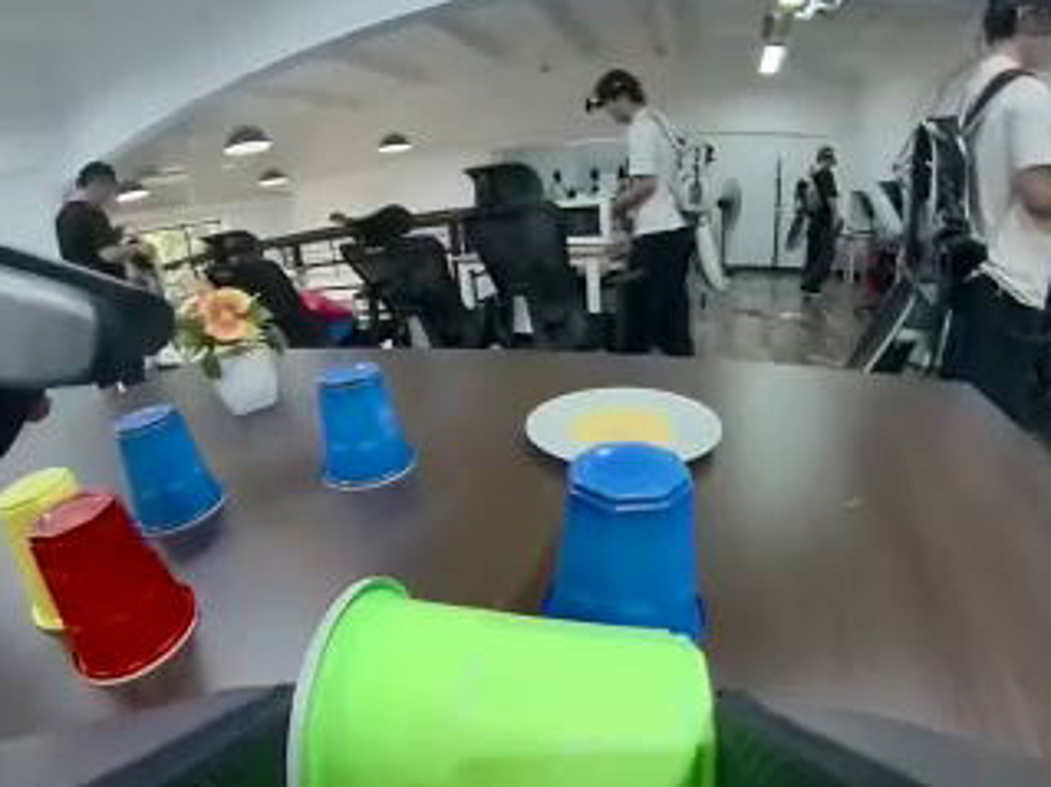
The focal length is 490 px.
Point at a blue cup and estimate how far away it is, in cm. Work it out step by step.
Position in the image: (624, 571)
Opposite edges: (563, 525), (694, 546)
Size in the image = √((694 − 563)² + (546 − 525)²) = 133 px
True size ≈ 5.1 cm
Depth = focal length × true size / size in the image = 490 × 5.1 / 133 = 18.8 cm
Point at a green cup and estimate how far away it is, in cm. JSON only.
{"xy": [456, 739], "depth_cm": 7.8}
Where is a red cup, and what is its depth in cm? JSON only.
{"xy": [126, 610], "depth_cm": 19.4}
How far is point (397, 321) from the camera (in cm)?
215.8
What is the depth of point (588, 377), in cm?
53.8
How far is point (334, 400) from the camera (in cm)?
33.5
